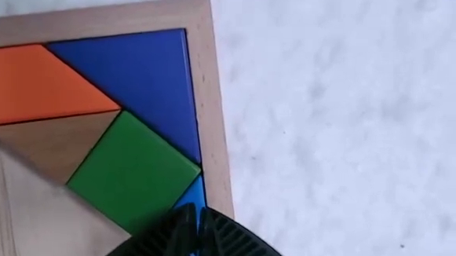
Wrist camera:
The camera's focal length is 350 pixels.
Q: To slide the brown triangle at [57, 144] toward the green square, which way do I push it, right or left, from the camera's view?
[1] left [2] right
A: 2
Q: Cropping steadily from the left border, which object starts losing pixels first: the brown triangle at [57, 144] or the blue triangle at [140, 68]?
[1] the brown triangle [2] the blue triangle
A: 1
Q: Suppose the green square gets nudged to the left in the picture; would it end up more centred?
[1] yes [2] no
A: 2
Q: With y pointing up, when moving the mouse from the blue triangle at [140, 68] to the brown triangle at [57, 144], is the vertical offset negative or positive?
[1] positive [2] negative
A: 2
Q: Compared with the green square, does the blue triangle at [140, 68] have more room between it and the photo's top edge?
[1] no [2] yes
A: 1
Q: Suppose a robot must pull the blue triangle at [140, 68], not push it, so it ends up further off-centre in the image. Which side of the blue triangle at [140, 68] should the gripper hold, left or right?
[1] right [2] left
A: 2
